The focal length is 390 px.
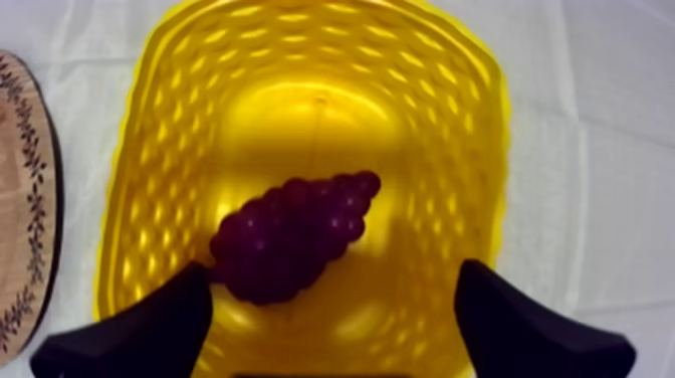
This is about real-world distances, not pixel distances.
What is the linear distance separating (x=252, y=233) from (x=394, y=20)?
13.8cm

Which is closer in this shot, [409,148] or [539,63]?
[409,148]

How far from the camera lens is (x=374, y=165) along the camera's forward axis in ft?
0.867

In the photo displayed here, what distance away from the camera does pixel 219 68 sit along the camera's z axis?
0.698 feet

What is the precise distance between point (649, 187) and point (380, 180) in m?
0.280

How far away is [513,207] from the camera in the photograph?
0.281 m

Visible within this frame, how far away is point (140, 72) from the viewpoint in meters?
0.153

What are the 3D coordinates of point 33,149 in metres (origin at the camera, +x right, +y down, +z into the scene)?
(-0.242, -0.032, 0.228)

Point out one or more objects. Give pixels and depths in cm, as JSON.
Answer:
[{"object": "yellow basket", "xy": [151, 171], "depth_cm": 18.0}]

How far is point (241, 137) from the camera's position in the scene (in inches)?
10.00

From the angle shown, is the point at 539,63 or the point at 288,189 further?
the point at 539,63

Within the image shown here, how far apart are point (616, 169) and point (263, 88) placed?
1.021ft

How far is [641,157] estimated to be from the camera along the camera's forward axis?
1.001 feet

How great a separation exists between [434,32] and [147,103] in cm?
14.6

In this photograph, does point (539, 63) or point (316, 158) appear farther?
point (539, 63)

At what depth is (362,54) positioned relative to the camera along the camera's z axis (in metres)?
0.226

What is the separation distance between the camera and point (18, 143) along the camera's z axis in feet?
0.747

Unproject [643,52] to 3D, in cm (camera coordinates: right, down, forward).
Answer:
(32.4, -15.1, 31.9)
